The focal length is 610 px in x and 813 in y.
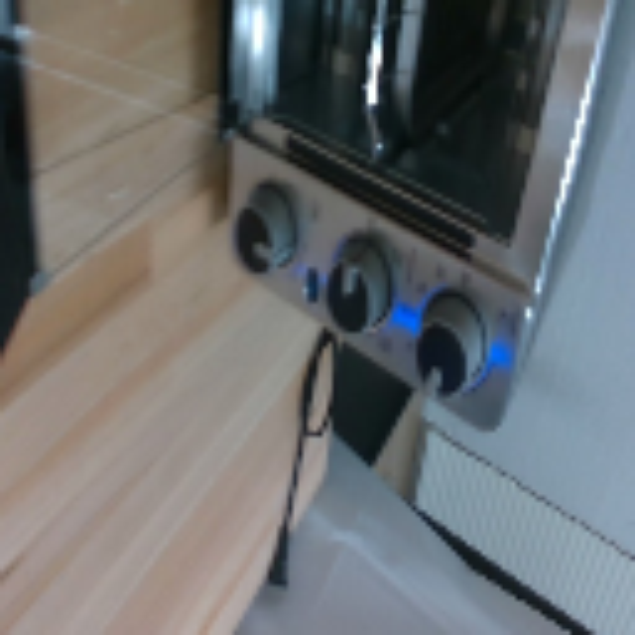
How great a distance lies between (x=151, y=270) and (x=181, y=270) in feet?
0.101

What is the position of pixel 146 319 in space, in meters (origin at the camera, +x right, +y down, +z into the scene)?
(-0.110, 0.002, 0.394)

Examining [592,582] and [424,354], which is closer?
[424,354]

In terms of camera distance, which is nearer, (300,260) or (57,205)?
(57,205)

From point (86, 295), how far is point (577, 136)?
26.5 centimetres

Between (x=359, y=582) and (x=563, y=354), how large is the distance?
2.033ft

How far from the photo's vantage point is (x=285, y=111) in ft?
1.309

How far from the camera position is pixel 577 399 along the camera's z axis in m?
1.193

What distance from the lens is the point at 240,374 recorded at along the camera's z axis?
0.526m

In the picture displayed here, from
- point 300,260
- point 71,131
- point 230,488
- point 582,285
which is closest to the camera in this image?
point 71,131

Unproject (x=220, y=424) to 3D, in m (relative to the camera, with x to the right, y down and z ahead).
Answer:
(-0.082, 0.069, 0.517)

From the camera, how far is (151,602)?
1.611 feet

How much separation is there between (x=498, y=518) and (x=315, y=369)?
0.842 m

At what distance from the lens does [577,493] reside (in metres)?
1.247

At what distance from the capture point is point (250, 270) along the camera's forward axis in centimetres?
40.2

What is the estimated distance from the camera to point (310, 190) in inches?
15.00

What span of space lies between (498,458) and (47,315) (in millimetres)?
1144

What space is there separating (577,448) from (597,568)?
8.20 inches

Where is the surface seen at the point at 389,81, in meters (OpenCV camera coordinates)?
(0.043, -0.107, 0.375)

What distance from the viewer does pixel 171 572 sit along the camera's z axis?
20.02 inches

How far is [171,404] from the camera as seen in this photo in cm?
44.4

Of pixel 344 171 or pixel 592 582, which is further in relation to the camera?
pixel 592 582

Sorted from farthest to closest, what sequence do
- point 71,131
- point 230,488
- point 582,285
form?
point 582,285 > point 230,488 > point 71,131
